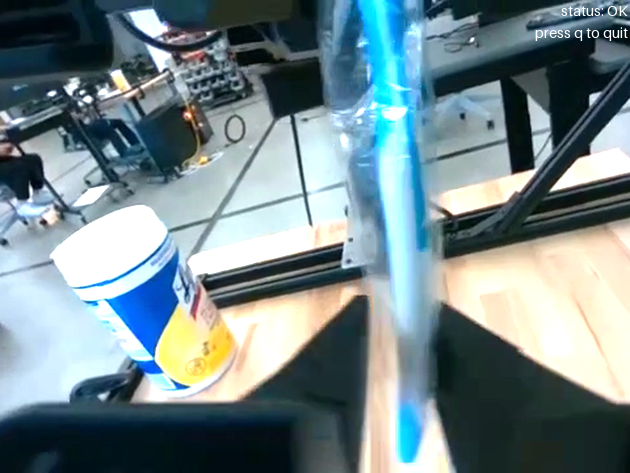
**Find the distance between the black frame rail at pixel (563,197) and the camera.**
601 millimeters.

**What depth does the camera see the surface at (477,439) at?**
65 millimeters.

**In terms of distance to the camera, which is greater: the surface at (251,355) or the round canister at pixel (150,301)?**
The surface at (251,355).

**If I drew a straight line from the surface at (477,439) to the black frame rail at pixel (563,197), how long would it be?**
644 millimeters.

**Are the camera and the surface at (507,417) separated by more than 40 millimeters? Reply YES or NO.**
YES.

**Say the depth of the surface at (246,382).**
525 millimeters.

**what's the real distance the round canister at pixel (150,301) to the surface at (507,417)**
458 millimeters.

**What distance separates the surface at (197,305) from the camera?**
509 millimeters.

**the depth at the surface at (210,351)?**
524 millimeters.

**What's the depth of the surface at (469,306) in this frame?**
519 millimeters.

